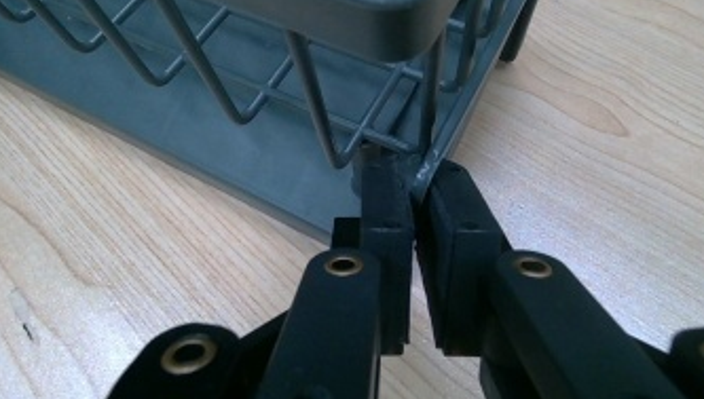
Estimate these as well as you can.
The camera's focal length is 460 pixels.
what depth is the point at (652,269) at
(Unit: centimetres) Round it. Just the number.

13

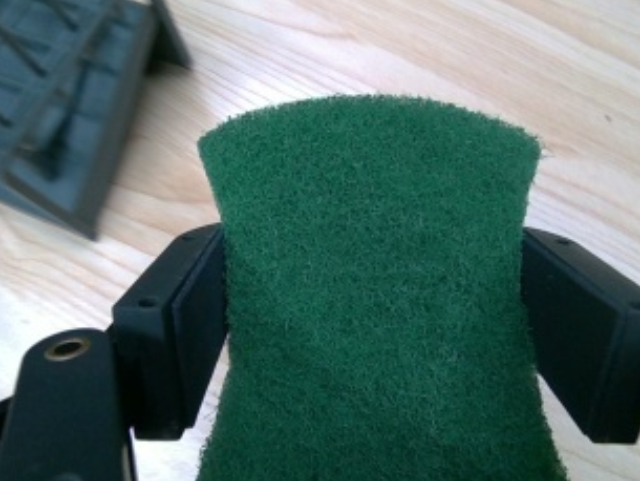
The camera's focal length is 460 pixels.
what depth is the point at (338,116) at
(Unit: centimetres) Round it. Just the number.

9

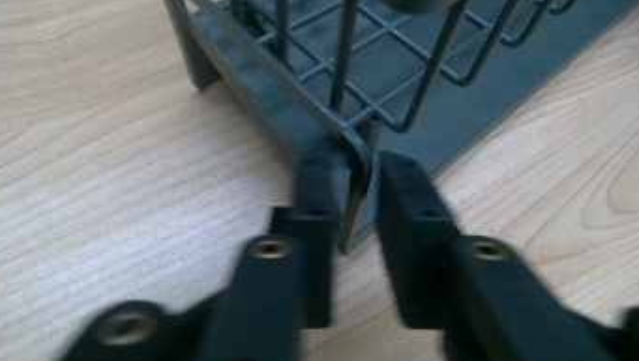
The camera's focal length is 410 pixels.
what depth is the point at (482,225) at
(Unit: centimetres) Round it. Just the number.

15

